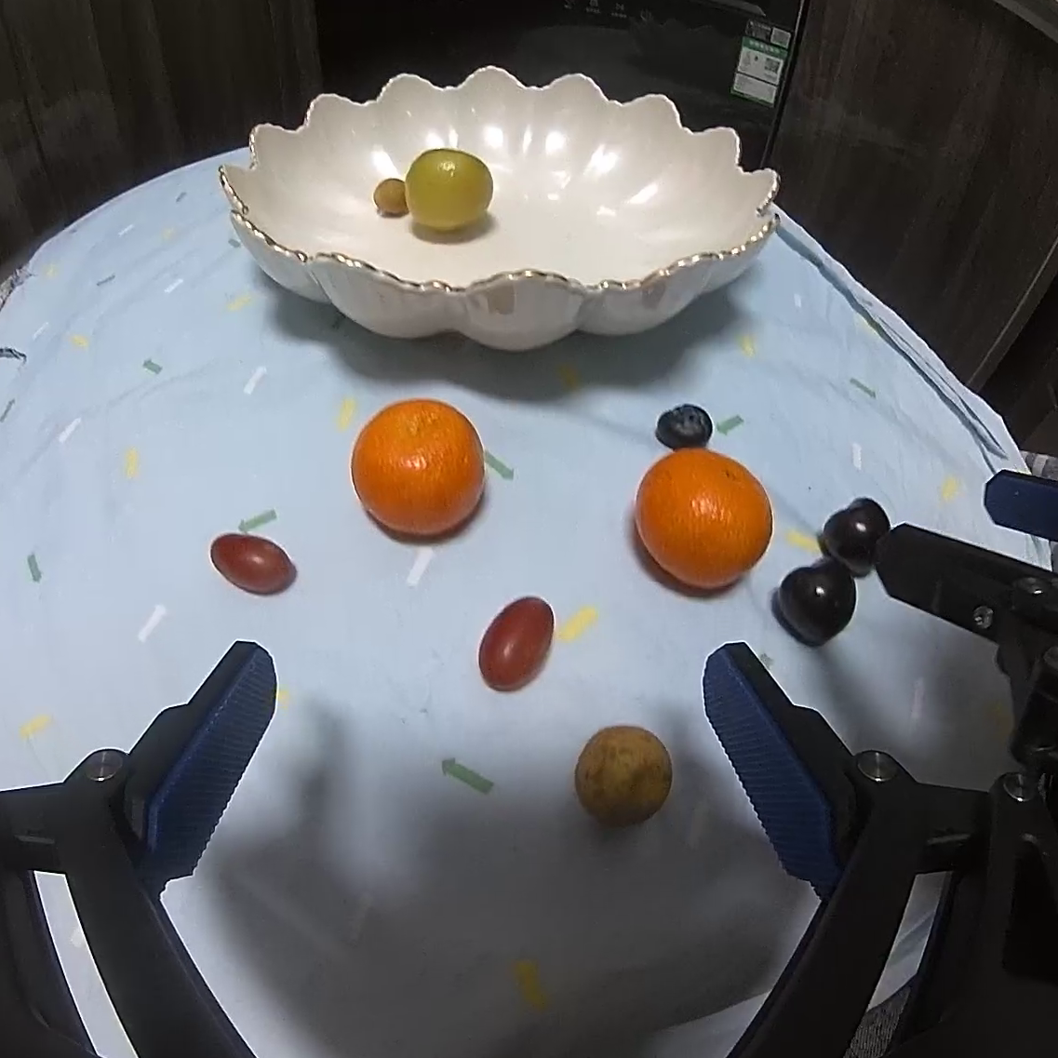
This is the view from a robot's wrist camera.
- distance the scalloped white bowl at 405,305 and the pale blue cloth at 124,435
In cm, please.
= 14.0
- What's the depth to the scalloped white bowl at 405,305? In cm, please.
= 19.0
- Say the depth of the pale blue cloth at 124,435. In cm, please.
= 21.5
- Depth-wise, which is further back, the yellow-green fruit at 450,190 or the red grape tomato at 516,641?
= yellow-green fruit
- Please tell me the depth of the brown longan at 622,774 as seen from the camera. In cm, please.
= 12.7
